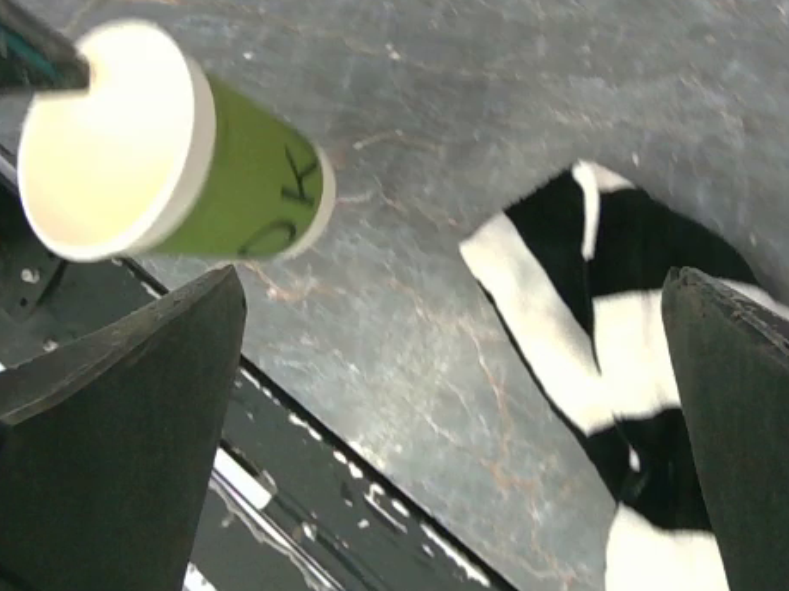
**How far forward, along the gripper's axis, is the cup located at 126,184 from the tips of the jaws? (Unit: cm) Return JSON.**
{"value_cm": 11.1}

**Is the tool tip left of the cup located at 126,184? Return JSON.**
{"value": false}

